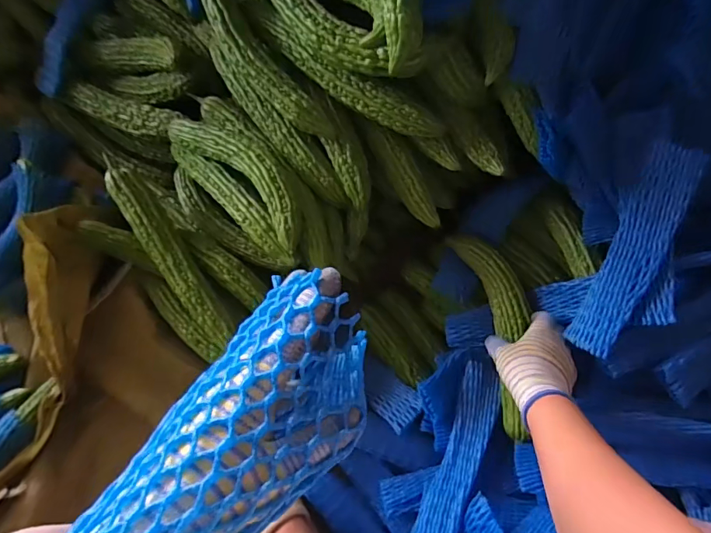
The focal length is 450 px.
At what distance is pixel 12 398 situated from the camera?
660 mm

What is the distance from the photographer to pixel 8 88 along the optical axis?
80.0 cm

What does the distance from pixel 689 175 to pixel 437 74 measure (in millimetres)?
286

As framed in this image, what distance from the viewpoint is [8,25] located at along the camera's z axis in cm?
83.3

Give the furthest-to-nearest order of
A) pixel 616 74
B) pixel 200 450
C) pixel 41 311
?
pixel 41 311
pixel 616 74
pixel 200 450

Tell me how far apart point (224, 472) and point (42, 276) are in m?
0.522

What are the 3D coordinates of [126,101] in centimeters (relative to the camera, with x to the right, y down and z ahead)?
(-36.9, -26.6, 73.1)

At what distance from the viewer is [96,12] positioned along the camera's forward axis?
77.1 cm

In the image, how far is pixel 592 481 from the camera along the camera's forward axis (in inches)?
12.75

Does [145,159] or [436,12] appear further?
[145,159]

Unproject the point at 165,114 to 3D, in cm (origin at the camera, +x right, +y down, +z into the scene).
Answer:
(-28.9, -23.1, 68.8)

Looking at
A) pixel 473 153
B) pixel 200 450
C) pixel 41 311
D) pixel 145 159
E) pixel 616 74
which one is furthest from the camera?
pixel 145 159

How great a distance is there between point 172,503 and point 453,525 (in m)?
0.406

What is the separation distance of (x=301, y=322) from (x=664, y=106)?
448mm

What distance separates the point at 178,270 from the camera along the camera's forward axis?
59.4 centimetres

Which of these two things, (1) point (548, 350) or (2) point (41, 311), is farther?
(2) point (41, 311)

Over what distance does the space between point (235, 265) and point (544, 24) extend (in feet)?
1.510

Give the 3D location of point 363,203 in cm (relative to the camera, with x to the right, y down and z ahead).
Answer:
(1.0, -7.8, 55.4)

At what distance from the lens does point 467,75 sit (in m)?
0.501

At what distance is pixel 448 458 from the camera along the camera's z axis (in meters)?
0.554

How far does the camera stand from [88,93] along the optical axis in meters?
0.739

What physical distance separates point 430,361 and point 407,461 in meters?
0.139

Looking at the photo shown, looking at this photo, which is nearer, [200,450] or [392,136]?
[200,450]
